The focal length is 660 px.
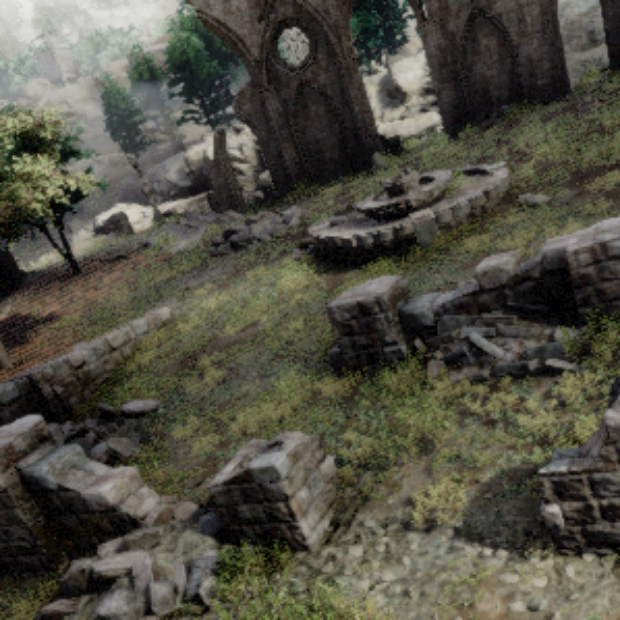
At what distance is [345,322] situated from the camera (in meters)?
13.3

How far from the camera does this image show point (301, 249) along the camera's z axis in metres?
23.4

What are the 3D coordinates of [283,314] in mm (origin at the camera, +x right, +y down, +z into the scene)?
(-686, 229, 18938)

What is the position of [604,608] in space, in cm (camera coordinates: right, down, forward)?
(315, 317, 640)

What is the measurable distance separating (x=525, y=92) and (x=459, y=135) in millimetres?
3565

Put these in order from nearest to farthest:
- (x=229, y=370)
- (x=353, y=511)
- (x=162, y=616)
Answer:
(x=162, y=616) → (x=353, y=511) → (x=229, y=370)

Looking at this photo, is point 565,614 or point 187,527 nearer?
point 565,614

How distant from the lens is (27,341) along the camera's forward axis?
26993mm

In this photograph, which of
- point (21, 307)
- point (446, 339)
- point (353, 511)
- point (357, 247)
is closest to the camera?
point (353, 511)

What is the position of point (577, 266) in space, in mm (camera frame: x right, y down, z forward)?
(4477, -684, 11023)

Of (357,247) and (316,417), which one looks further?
(357,247)

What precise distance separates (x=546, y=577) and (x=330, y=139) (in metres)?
28.8

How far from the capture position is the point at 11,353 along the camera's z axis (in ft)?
86.2

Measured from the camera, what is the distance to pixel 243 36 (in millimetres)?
33089

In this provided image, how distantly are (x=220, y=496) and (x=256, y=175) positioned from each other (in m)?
43.7

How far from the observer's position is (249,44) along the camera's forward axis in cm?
3315

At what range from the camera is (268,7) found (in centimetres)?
3267

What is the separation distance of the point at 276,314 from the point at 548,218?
299 inches

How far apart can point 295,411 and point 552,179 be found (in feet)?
36.0

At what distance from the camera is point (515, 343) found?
11.5 metres

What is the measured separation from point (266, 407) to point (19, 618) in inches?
227

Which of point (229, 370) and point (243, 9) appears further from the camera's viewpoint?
point (243, 9)

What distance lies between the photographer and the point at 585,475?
680 centimetres
